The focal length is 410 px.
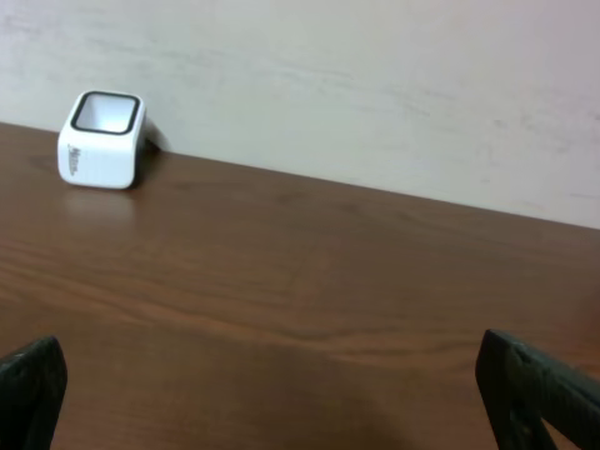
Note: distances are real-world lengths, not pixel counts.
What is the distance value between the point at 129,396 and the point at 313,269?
0.213 metres

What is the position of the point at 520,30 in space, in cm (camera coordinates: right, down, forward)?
(27.1, -24.0, 52.0)

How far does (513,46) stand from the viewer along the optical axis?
529 millimetres

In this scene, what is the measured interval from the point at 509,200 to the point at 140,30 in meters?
0.578

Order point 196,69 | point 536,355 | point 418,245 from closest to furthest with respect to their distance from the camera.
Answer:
point 536,355 → point 418,245 → point 196,69

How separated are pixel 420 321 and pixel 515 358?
0.999ft

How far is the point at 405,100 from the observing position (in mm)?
559

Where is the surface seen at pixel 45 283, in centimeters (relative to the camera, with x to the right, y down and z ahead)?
(-21.3, 4.9, 32.2)

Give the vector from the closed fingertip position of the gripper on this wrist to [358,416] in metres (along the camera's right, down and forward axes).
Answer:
(0.047, 0.096, 0.185)

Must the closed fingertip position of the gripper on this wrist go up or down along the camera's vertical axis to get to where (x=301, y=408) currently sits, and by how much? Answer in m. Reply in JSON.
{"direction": "down", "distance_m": 0.090}

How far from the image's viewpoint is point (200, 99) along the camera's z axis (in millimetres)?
557

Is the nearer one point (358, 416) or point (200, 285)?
point (358, 416)

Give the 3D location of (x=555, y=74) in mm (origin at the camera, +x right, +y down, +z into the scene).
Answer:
(328, -194, 546)

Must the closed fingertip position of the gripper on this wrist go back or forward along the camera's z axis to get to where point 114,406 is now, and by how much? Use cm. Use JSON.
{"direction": "forward", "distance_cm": 15.2}

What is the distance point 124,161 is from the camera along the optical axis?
0.449 m

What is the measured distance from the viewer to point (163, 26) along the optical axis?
51.0 centimetres

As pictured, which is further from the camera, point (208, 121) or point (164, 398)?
point (208, 121)

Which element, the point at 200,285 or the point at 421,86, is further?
the point at 421,86

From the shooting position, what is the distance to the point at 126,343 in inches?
11.41

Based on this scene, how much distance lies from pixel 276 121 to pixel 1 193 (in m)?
0.351

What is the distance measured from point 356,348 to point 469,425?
0.092 metres

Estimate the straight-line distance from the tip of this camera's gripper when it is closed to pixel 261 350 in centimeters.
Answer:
22.6

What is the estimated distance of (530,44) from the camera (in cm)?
52.8

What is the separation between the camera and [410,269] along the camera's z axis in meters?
0.450

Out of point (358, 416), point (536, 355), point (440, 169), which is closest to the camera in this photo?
point (536, 355)

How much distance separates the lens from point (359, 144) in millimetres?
589

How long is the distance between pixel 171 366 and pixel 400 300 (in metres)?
0.222
